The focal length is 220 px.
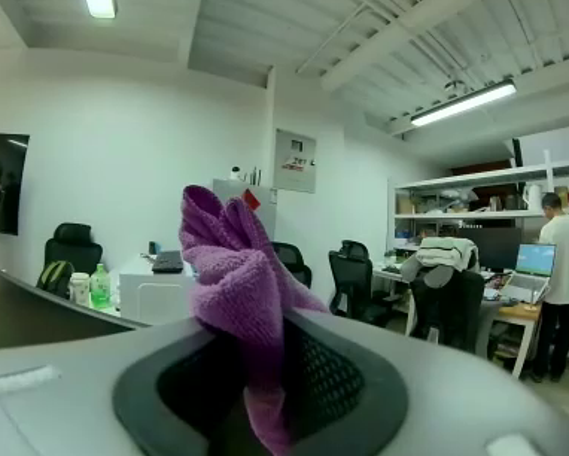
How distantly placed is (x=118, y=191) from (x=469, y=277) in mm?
2295

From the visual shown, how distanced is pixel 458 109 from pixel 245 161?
6.640 feet

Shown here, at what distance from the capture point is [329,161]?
6.913 ft

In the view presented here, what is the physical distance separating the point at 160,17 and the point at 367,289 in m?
2.685

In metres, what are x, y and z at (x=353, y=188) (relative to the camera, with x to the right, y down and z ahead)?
(0.790, -0.439, 2.463)

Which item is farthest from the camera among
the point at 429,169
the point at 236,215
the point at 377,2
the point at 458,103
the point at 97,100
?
the point at 429,169

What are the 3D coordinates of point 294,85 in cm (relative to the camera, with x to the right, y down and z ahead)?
(10.4, -136.1, 189.5)

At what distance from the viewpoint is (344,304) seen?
72.55 inches

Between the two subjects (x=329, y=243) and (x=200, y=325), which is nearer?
(x=200, y=325)

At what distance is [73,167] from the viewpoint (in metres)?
1.263

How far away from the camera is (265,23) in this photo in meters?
1.292

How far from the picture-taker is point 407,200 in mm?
2647

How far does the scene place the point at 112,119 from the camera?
1366 millimetres

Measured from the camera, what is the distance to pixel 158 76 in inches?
58.87

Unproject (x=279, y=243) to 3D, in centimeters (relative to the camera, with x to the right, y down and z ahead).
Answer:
(-2.9, 8.7, 124.2)

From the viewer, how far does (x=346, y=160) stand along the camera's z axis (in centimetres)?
240.3

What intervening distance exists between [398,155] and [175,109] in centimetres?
283.7

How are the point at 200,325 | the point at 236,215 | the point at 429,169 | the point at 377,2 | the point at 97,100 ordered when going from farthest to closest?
the point at 429,169, the point at 97,100, the point at 377,2, the point at 236,215, the point at 200,325

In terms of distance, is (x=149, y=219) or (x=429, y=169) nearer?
(x=149, y=219)

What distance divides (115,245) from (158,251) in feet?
1.122

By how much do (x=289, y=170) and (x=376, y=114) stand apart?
168.9cm

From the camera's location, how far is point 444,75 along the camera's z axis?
164.7 centimetres

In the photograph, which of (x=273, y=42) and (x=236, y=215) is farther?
(x=273, y=42)
